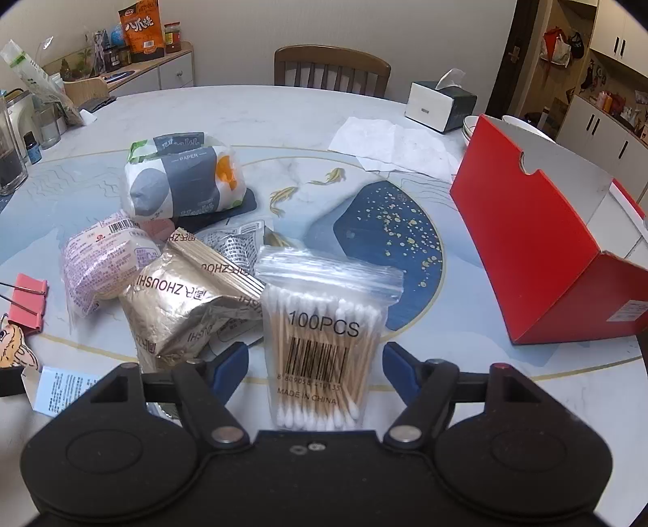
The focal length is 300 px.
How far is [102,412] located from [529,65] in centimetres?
336.0

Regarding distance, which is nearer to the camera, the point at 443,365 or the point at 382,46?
the point at 443,365

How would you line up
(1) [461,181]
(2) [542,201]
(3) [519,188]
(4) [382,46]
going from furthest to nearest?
1. (4) [382,46]
2. (1) [461,181]
3. (3) [519,188]
4. (2) [542,201]

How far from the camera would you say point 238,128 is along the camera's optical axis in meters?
0.39

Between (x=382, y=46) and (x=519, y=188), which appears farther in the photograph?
(x=382, y=46)

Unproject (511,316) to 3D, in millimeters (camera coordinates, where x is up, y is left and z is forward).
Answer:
(-32, -155, 204)

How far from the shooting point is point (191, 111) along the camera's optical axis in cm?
43.1

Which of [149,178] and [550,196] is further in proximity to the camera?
[149,178]

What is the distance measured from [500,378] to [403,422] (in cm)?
3.6

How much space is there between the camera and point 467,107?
0.47 m

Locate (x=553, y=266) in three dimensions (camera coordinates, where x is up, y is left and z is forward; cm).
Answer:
(0.7, -16.0, 15.9)

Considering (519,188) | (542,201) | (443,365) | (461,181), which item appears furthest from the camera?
(461,181)

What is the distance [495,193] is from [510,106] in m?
3.14

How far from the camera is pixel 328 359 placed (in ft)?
0.47

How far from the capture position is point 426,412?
6.5 cm

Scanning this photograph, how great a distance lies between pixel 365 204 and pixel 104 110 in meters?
0.63

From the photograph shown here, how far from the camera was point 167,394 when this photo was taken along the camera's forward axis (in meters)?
0.08

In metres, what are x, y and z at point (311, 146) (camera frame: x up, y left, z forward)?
(0.165, 0.009, 0.360)

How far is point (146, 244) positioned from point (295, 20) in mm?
1150

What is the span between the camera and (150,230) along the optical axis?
210 millimetres

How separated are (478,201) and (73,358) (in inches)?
14.75

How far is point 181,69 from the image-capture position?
871mm

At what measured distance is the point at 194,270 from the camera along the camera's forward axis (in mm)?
161
